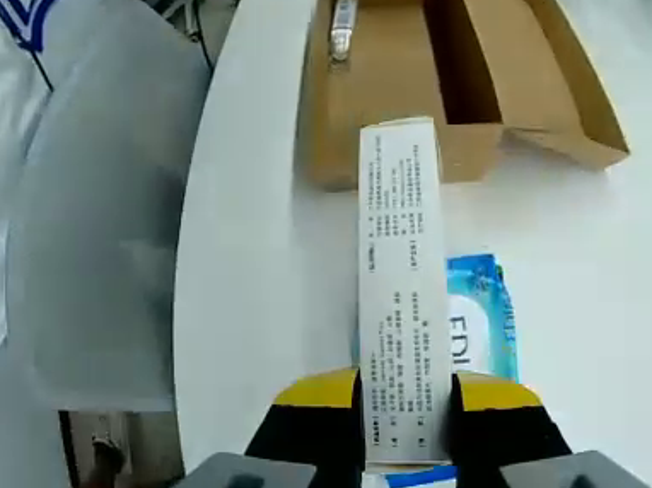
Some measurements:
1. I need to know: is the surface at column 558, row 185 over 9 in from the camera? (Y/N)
Y
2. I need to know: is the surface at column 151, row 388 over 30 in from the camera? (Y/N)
N
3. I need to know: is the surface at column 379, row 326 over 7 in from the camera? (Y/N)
N
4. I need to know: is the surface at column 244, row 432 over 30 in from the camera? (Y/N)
N
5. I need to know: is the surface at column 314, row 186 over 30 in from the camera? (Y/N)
N
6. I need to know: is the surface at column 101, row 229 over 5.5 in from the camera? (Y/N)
Y
